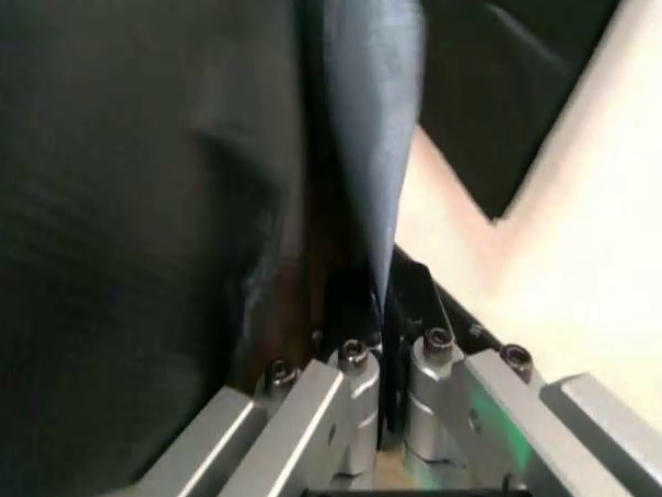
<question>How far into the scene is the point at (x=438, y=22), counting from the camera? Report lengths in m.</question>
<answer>0.322 m.</answer>
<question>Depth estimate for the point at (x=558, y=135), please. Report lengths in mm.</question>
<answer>308 mm.</answer>
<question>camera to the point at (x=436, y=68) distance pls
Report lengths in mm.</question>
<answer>343 mm.</answer>
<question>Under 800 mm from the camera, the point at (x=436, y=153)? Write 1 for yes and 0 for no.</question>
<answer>1</answer>
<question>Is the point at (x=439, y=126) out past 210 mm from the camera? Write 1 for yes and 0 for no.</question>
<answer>1</answer>
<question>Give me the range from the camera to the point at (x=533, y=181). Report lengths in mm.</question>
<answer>340 mm.</answer>
